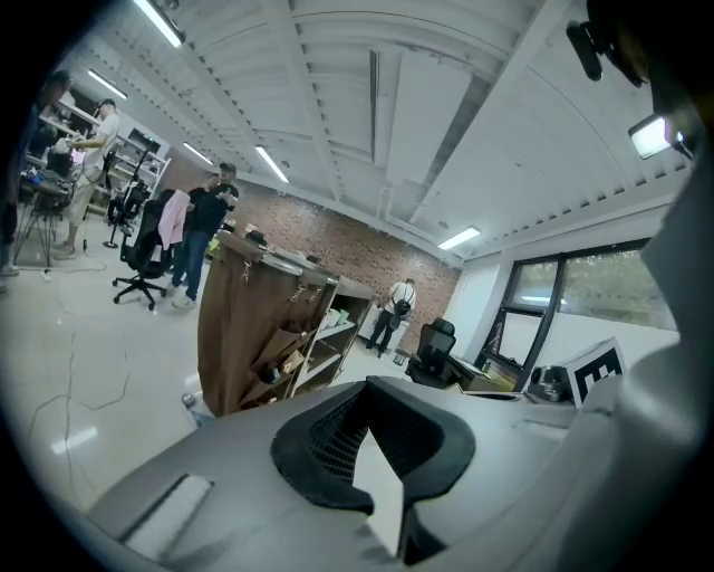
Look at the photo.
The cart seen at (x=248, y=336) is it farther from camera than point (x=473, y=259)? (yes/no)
No
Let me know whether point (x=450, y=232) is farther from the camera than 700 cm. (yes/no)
No
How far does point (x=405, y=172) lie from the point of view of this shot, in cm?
I'd say 178 cm.
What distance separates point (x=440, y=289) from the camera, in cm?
Point (x=440, y=289) sits about 361 cm away.
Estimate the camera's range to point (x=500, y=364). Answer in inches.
Roughly 74 in from the viewpoint.
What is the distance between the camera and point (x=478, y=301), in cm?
Its depth is about 267 cm.
